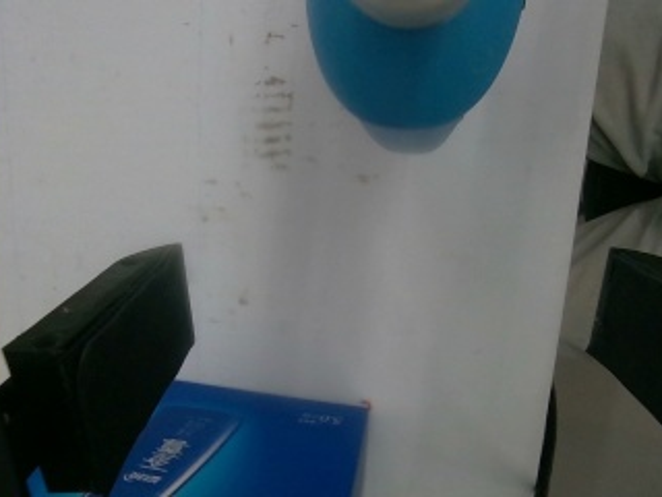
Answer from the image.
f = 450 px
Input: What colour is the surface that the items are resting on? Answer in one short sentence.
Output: The surface is white, with some dark marks on it.
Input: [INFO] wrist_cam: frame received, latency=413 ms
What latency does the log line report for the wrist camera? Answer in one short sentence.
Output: The log line reports a latency of 413 ms.
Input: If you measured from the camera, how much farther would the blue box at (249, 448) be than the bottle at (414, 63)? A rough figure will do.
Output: It's 211 millimetres farther away.
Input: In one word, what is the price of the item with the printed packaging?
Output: Unknown
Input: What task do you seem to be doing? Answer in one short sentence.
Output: I seem to be moving my open gripper over a white surface to pick up or handle one of the items on it.
